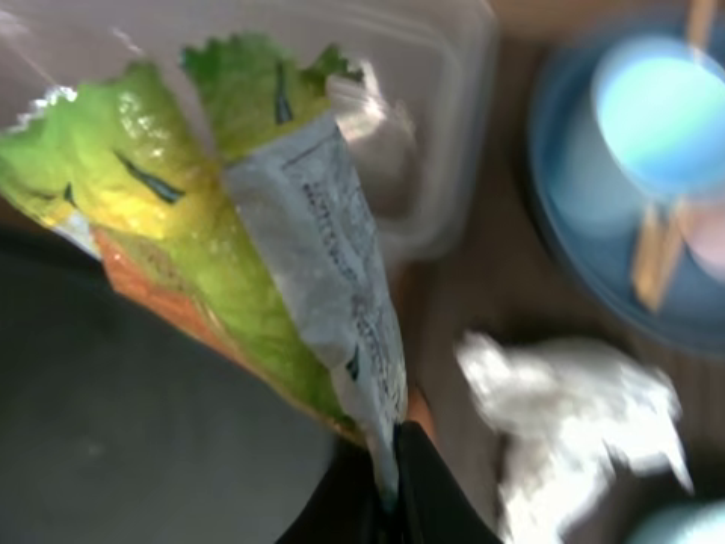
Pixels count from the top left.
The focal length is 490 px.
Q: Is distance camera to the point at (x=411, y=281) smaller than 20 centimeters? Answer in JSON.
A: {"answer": false}
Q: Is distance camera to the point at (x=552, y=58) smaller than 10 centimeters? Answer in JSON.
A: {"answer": false}
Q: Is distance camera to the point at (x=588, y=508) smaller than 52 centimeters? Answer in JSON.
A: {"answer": true}
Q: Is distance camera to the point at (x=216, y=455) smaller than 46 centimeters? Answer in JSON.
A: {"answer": true}
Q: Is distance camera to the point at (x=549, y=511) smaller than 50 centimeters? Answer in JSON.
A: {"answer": true}
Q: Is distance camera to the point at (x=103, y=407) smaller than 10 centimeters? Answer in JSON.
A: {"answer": false}
